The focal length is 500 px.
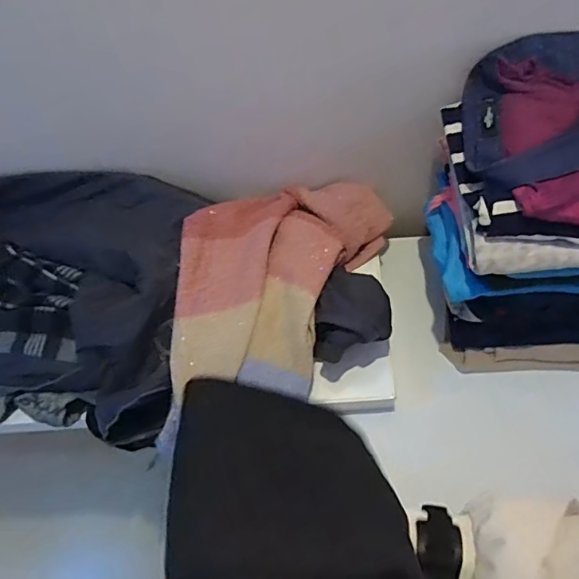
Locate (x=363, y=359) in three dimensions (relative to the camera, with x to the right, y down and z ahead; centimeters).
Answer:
(10.8, 10.2, 69.4)

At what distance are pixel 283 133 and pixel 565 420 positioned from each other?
0.689 m

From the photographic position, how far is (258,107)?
35.77 inches

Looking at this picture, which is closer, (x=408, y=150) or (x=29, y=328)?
(x=29, y=328)

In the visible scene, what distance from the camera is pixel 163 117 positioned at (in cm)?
91.6

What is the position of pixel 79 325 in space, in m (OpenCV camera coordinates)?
(-0.258, 0.048, 0.641)

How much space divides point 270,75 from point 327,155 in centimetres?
16.4

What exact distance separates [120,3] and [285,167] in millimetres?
358

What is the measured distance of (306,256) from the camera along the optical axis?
66.6cm

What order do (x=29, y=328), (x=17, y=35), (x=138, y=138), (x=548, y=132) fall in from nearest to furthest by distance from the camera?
(x=548, y=132)
(x=29, y=328)
(x=17, y=35)
(x=138, y=138)

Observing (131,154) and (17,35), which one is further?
(131,154)

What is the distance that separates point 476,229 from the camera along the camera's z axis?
54.8cm

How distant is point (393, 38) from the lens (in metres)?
0.809

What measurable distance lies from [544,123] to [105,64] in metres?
0.687

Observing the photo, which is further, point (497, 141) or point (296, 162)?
point (296, 162)

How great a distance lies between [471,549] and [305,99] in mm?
759

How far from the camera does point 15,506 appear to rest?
4.908 ft

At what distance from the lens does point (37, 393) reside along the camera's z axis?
67.9 centimetres

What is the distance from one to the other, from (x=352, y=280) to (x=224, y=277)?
0.169 meters

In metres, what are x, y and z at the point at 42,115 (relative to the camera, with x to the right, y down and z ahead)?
(-0.393, -0.277, 0.860)

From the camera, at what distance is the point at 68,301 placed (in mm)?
690

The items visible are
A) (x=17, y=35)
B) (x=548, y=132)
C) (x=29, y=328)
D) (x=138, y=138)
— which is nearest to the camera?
(x=548, y=132)

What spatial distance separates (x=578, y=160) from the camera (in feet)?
1.749
